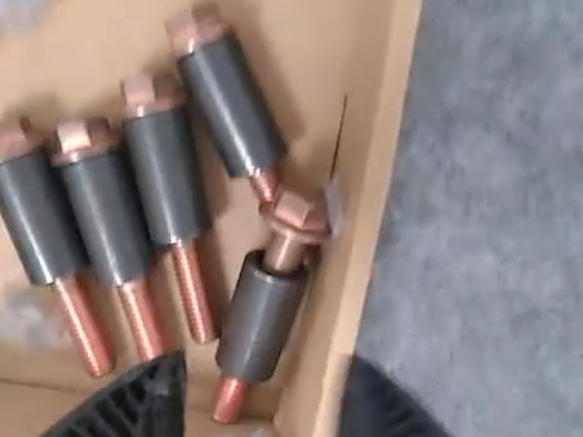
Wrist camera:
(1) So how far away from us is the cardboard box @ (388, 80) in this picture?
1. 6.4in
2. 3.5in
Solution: 1
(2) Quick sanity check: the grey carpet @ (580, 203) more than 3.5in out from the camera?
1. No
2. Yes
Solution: 2
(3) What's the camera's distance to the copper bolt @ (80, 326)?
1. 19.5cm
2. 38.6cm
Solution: 1
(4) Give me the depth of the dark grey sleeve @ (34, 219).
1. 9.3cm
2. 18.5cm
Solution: 2
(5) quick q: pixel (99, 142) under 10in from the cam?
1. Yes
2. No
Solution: 1
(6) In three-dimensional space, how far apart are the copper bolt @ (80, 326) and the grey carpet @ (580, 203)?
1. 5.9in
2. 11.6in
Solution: 1
